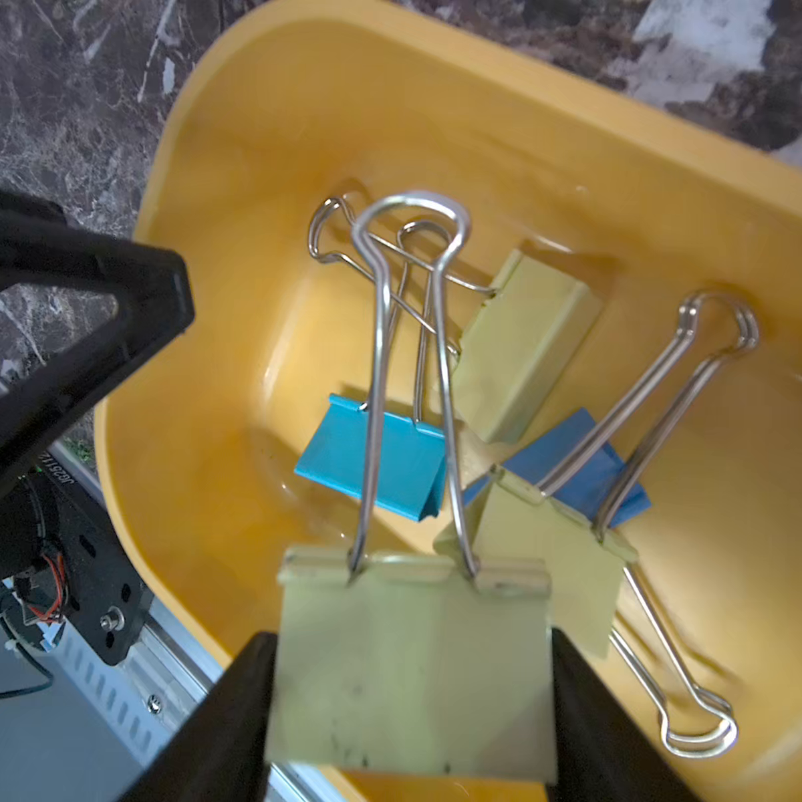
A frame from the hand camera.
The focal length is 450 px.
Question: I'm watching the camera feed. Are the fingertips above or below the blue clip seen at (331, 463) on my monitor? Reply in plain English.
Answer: The fingertips appear below the blue clip seen at (331, 463) in the photo.

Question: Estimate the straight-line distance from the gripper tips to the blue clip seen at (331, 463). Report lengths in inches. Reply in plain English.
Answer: The Euclidean distance from the gripper fingertips to the blue clip seen at (331, 463) is 3.0 inches.

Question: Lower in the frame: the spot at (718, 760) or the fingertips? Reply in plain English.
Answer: In the frame, the spot at (718, 760) appears lower than the fingertips.

